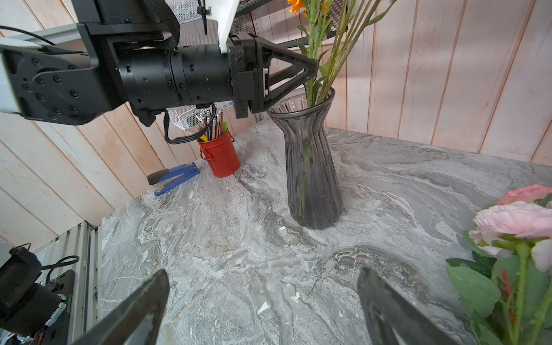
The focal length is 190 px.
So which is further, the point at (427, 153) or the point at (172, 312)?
the point at (427, 153)
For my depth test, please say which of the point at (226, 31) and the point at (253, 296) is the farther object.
the point at (253, 296)
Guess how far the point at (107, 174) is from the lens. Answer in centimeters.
63.5 centimetres
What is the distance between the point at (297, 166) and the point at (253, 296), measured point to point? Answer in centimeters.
19.9 centimetres
